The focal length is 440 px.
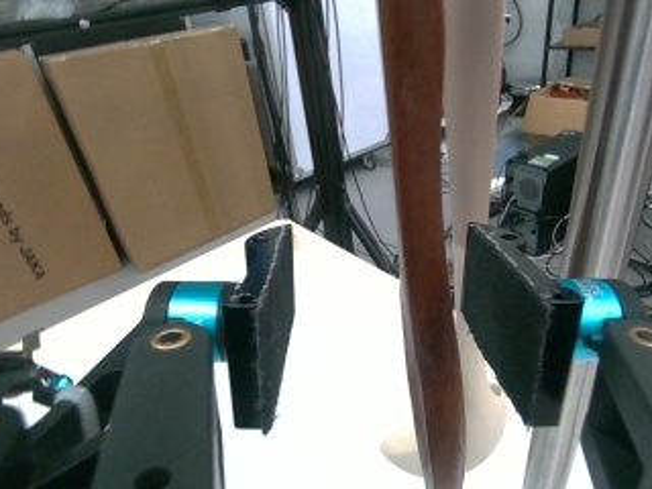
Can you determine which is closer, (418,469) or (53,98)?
(418,469)

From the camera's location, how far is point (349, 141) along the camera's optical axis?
253.0 cm

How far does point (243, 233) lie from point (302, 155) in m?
0.487

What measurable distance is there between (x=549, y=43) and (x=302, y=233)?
9.279 feet

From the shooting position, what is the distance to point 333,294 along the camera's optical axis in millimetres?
600

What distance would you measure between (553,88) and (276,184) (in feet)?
5.699

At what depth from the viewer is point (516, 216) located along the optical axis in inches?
65.54

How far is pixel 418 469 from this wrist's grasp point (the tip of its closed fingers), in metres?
0.194

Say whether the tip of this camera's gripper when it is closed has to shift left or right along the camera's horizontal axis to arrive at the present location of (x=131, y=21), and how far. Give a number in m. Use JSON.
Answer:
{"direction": "left", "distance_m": 0.500}

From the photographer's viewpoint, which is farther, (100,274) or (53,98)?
(100,274)

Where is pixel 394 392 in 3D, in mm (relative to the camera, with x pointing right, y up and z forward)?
(69, -150, 447)

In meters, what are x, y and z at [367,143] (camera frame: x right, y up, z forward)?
(0.250, 0.599, 2.627)

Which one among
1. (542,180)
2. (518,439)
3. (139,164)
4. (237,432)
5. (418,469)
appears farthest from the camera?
(139,164)

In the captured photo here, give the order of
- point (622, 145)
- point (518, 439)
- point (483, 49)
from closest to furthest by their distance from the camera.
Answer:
point (622, 145), point (483, 49), point (518, 439)

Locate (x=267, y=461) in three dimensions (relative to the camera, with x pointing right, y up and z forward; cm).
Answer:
(-5.3, -19.8, 40.4)

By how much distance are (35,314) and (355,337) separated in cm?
177.1

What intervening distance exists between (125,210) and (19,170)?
389 mm

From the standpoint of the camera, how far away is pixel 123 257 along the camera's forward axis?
205.1 cm

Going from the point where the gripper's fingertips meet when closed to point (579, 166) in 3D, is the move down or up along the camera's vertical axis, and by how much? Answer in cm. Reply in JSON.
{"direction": "up", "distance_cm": 3.0}

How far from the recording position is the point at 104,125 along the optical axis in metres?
1.709

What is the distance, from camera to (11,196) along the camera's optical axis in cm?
166.9

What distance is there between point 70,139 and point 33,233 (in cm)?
39.9

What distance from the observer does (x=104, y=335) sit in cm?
60.7

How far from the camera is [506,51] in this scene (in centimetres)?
311.6

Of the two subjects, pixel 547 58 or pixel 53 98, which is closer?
pixel 53 98

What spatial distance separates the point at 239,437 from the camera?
0.431 meters

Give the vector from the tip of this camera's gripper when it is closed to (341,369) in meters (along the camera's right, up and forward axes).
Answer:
(0.006, -0.131, 0.371)
